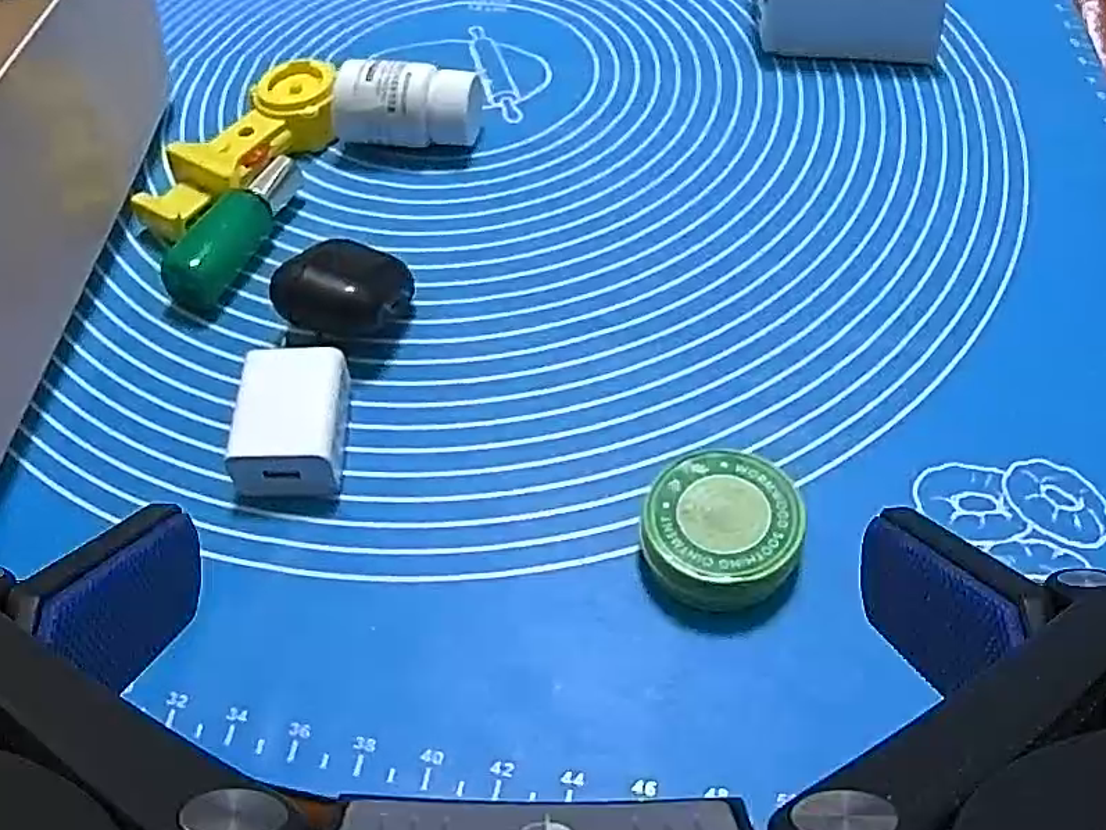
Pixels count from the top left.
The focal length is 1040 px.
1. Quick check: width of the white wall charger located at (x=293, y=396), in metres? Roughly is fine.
0.04 m
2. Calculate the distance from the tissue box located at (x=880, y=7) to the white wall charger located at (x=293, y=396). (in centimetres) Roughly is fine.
33 cm
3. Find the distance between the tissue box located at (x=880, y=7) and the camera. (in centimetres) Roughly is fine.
48 cm
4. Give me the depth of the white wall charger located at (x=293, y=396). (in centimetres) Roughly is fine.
34 cm
